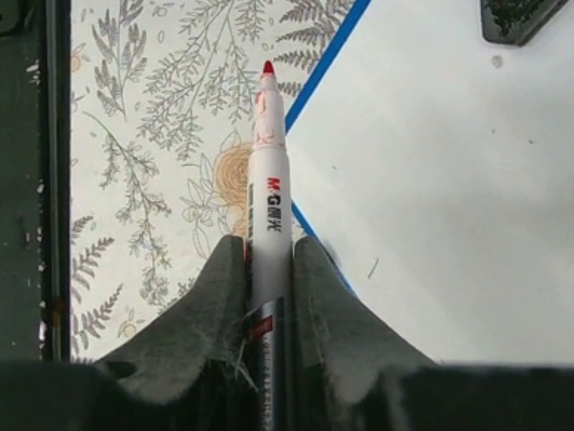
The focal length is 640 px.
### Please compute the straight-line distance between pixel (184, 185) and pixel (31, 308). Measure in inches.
approx. 4.8in

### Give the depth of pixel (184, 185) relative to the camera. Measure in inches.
approx. 15.4in

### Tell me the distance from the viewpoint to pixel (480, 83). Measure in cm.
approx. 23.7cm

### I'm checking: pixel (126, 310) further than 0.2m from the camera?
yes

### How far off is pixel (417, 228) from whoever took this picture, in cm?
approx. 28.7cm

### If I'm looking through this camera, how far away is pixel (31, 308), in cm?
approx. 39.7cm

